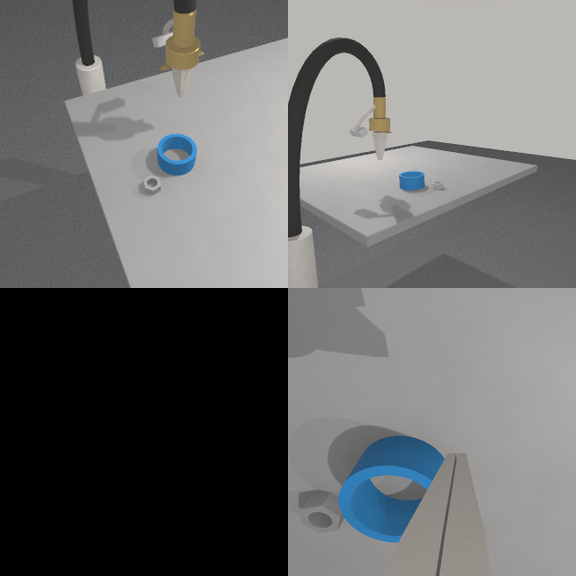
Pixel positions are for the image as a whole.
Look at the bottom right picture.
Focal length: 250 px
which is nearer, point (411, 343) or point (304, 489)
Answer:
Point (411, 343).
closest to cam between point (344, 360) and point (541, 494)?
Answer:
Point (344, 360).
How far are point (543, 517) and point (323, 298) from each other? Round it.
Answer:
About 31 cm.
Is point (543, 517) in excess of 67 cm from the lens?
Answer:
Nope.
